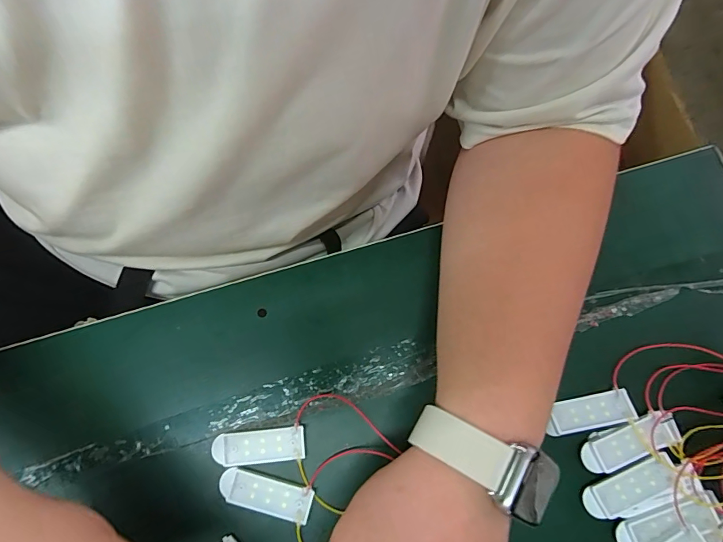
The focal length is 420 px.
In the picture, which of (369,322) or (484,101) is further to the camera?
(369,322)

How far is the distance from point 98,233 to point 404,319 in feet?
0.689

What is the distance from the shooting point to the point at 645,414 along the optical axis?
265 mm

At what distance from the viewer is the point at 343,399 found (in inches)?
10.63

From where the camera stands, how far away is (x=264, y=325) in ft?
0.937

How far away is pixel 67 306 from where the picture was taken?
16.49 inches

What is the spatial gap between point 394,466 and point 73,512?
14.7 centimetres

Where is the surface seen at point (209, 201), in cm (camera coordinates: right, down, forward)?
(-8.7, -4.0, 24.2)

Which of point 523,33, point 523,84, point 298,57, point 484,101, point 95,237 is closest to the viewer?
point 298,57

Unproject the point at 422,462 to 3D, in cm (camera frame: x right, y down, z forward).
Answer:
(2.7, 8.7, 18.6)

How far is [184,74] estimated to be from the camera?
0.580ft

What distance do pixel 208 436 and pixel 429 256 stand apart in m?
0.189

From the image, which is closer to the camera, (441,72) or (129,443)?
(441,72)

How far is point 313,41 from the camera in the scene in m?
0.163

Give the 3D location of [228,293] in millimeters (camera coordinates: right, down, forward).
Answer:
(-92, 16, 290)

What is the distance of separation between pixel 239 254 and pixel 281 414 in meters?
0.124

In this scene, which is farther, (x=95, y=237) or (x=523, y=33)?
(x=95, y=237)

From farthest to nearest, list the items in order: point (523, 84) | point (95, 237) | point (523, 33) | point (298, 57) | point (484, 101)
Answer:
point (95, 237), point (484, 101), point (523, 84), point (523, 33), point (298, 57)

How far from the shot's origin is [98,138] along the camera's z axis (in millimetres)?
211

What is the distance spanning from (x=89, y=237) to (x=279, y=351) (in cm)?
14.6

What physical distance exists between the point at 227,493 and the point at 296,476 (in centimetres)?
4.3

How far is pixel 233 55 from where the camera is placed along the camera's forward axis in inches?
6.57

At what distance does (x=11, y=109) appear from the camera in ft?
0.701
